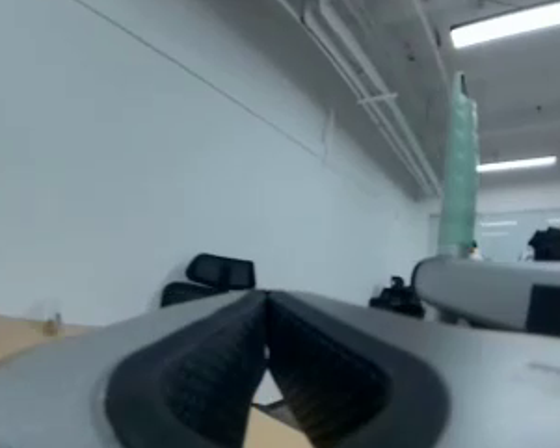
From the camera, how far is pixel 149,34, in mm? Roughly 1143 mm.
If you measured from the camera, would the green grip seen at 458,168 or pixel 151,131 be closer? That would be the green grip seen at 458,168.
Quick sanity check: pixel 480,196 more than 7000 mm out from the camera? Nope.
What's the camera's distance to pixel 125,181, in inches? The camera is 46.6 in from pixel 125,181.
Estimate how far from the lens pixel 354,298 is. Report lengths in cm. The depth is 324.4 cm.
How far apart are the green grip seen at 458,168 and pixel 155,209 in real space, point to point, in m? approx 1.368 m
